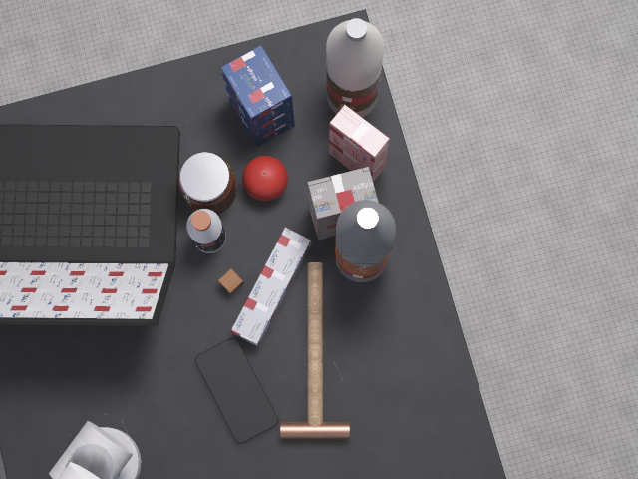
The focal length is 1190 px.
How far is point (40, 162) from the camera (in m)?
1.995
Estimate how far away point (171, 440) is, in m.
1.918
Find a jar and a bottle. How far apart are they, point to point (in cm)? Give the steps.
Jar: at (207, 182), depth ≈ 189.7 cm
Bottle: at (354, 66), depth ≈ 177.6 cm
Gap across the image ≈ 28.5 cm
Depth gap = 189.7 − 177.6 = 12.1 cm
Distance = √(gap across the image² + depth gap²) = √(28.5² + 12.1²) = 31.0 cm
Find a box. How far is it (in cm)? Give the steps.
Location: (271, 286)
Opposite edges: (244, 338), (299, 234)
Size in pixels = √((299 − 244)² + (338 − 234)²) = 118 px
Physical size ≈ 19.2 cm
Distance = focal length × physical size / size in pixels = 1190 × 19.2 / 118 = 193.6 cm
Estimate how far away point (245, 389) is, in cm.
192.4
